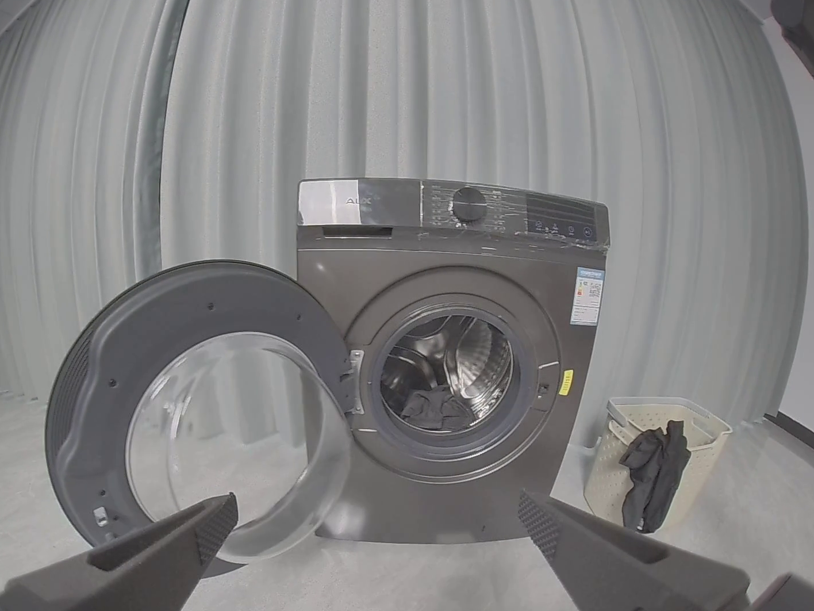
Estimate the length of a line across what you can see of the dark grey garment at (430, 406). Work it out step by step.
Real size ≈ 16.2 cm
Edge pixels: (404, 405), (469, 409)
Apparent size = √((469 - 404)² + (409 - 405)²) = 65 px
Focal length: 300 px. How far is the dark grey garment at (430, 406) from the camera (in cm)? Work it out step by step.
Depth = focal length × real size / apparent size = 300 × 16.2 / 65 = 74.8 cm
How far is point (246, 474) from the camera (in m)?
0.39
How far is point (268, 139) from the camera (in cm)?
81.7
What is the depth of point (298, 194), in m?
0.49
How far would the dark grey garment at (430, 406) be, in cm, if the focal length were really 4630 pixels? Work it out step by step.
Depth = focal length × real size / apparent size = 4630 × 16.2 / 65 = 1153.9 cm
